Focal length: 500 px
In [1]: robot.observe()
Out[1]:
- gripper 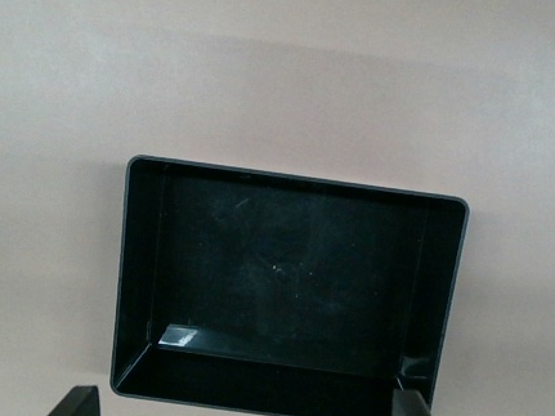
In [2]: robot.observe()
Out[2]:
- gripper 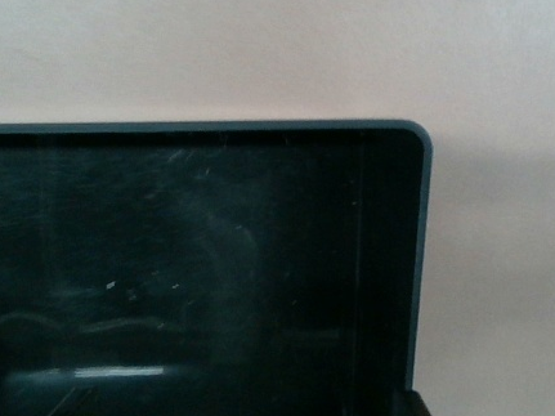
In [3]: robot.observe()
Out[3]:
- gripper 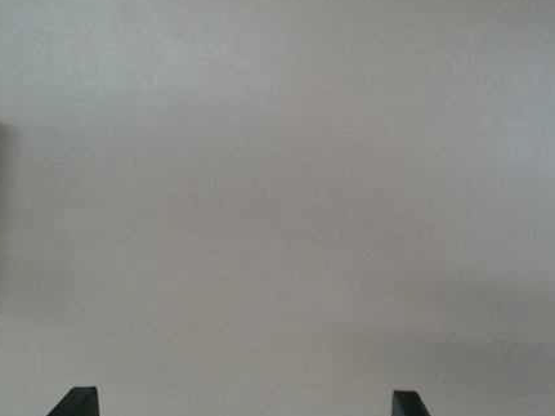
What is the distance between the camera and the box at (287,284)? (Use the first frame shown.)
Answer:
57.2 centimetres
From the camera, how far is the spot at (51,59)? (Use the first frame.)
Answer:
55.4 centimetres
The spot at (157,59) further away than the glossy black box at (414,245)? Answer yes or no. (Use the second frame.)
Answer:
yes
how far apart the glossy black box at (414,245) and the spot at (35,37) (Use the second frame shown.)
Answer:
24.2 centimetres
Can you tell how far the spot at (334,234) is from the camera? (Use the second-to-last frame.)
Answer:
32.3 centimetres
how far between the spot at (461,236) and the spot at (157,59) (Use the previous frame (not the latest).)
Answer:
22.1 centimetres
